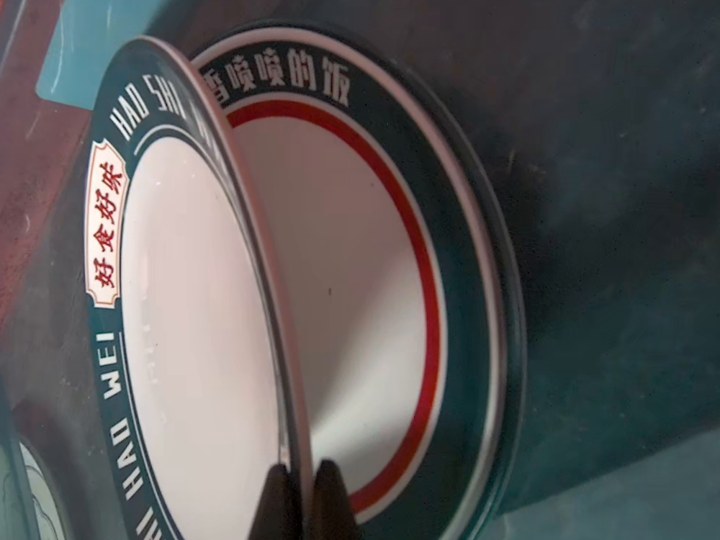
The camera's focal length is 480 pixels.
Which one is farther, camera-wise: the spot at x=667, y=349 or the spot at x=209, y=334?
The spot at x=209, y=334.

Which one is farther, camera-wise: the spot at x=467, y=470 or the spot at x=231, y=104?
The spot at x=231, y=104.

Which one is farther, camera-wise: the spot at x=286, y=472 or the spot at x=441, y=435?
The spot at x=441, y=435.

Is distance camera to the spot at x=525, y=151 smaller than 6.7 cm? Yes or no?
No.

